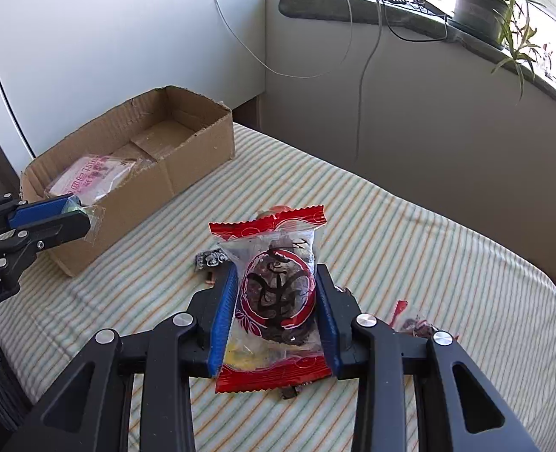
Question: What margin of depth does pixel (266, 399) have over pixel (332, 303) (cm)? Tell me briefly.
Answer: That's about 7.4 cm.

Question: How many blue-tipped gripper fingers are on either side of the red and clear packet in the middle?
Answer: Two

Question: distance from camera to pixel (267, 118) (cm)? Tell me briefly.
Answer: Its depth is about 76.9 cm.

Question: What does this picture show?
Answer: A black and blue gripper is holding a clear and red packet above a striped surface, with other small items on it and cardboard packaging off to the left.

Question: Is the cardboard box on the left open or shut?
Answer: Open

